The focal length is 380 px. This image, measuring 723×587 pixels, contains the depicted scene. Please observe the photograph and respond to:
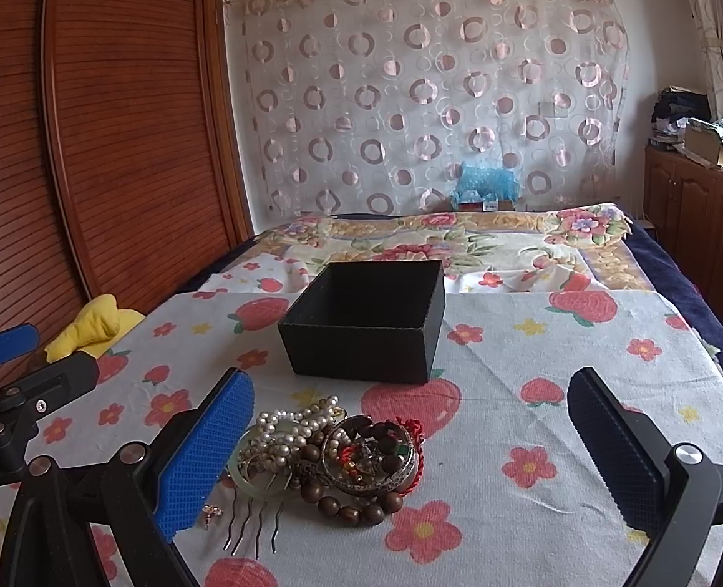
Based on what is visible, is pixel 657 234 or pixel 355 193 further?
pixel 355 193

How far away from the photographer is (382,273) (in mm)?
411

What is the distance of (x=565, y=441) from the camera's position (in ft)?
0.746

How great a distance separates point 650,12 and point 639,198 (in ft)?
3.812

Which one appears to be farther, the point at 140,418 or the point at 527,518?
the point at 140,418

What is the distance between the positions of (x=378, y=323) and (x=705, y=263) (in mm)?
1663

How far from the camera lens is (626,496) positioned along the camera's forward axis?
0.198 ft

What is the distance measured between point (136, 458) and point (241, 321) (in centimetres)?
40.5

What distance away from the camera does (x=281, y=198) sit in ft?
7.857

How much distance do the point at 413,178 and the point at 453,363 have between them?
1957 mm

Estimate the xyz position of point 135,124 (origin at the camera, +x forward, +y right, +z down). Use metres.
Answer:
(0.943, -0.708, -0.489)

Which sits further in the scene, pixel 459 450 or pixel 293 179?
pixel 293 179

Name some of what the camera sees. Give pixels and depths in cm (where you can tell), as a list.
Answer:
- pale green bangle (244, 485)
- pearl string (295, 425)
- strawberry-and-flower cloth (569, 444): 22.4 cm
- box (367, 322)
- metal hair comb (257, 531): 20.9 cm
- round metal bracelet (370, 460)

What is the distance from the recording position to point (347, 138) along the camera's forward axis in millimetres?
2113

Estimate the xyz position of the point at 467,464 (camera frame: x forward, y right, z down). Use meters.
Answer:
(0.233, 0.068, 0.116)

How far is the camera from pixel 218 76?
6.359 ft

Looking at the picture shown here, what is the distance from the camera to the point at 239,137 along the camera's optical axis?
2.270 m

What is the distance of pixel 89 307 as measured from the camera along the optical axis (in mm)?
630
